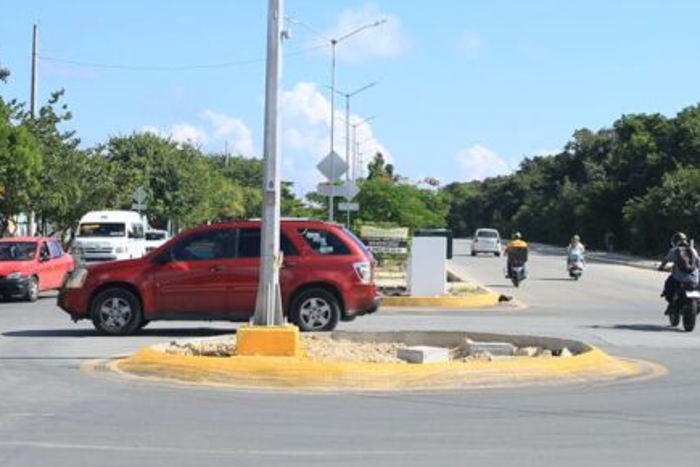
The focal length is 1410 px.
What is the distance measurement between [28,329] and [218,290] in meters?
3.90

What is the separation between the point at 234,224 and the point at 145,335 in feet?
7.04

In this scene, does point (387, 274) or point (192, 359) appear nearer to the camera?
point (192, 359)

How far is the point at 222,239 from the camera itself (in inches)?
840

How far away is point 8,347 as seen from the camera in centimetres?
1949

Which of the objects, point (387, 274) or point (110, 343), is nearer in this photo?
point (110, 343)

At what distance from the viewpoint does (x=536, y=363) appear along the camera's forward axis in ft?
52.5

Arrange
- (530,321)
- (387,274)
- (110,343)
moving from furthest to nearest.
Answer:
(387,274) → (530,321) → (110,343)

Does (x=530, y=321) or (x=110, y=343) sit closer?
(x=110, y=343)

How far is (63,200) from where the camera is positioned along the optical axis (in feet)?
192

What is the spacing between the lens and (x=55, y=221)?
214 feet

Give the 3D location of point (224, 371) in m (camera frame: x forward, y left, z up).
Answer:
(15.37, 1.36, -1.47)

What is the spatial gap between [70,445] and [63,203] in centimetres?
4906

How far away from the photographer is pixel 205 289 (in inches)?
829

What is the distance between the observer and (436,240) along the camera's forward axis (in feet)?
106

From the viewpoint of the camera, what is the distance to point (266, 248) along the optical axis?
16983mm

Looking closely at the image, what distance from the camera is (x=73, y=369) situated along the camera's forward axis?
650 inches

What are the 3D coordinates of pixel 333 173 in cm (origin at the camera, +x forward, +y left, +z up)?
(3363, 39, 144)

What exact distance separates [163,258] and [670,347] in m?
7.56

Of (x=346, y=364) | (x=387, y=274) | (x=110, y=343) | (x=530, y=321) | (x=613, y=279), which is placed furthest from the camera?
(x=613, y=279)

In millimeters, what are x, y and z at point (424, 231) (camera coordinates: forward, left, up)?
(34439, -1791, 72)

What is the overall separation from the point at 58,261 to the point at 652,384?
22.4m

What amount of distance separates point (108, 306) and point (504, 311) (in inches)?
431
